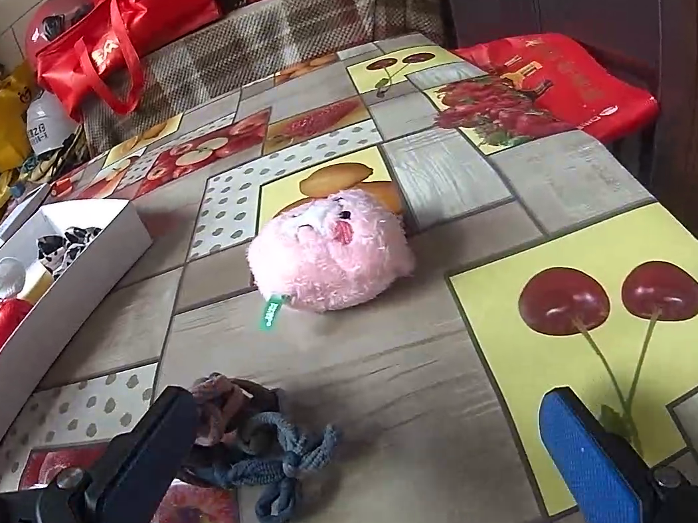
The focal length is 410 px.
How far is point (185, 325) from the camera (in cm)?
21.9
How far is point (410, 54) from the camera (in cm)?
46.6
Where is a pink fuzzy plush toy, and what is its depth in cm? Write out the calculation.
Position in the image: (333, 251)
Opposite edges: (256, 281), (401, 226)
Size in pixels = √((401 - 256)² + (281 - 226)²) = 155 px
Physical size ≈ 7.0 cm
Depth = focal length · physical size / size in pixels = 410 · 7.0 / 155 = 18.5 cm
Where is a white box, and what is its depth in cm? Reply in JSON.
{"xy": [31, 350], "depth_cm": 20.6}
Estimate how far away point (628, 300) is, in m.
0.148
